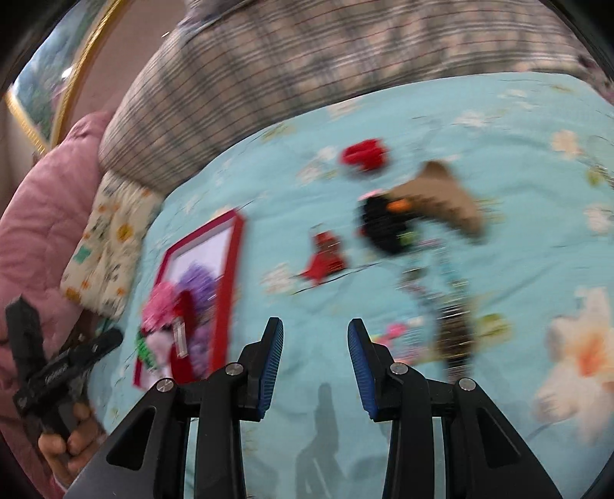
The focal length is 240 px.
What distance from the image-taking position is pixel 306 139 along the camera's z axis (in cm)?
37.1

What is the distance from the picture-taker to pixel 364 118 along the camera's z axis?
0.326 m

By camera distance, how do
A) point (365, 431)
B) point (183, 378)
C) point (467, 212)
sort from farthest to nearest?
1. point (183, 378)
2. point (467, 212)
3. point (365, 431)

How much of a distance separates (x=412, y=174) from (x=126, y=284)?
2.418 feet

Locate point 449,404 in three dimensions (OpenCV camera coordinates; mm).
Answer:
(47, 48, 60)

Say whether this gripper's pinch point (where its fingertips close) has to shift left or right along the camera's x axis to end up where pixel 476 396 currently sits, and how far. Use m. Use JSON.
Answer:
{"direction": "right", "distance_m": 0.055}

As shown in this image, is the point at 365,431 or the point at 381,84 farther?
the point at 381,84

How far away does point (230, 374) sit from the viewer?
2.97 inches

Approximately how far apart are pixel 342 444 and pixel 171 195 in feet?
2.393

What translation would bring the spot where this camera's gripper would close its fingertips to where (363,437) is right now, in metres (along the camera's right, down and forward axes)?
(0.036, 0.087, 0.003)

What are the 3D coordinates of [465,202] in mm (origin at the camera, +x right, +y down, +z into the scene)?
(130, -52, 166)

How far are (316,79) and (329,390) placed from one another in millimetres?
483

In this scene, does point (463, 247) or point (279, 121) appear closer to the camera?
point (463, 247)

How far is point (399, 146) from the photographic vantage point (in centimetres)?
26.9

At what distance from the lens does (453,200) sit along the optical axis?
0.174m

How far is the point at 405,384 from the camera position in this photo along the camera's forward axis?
6.9cm

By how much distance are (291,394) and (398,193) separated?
219mm

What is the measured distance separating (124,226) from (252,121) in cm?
51.8

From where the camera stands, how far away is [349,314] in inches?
8.37

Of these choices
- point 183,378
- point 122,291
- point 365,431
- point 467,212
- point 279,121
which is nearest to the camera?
point 365,431

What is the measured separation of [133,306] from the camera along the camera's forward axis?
0.466 meters

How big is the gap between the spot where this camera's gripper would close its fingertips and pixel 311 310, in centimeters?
10.9

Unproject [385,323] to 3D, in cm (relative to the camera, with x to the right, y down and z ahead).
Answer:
(6.1, 5.0, 18.5)

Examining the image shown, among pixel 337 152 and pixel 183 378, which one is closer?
pixel 183 378

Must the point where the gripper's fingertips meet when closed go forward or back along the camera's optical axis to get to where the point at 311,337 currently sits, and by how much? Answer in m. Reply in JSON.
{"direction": "forward", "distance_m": 0.091}

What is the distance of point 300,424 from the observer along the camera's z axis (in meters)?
0.168

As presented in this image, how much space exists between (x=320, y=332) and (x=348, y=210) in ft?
0.498
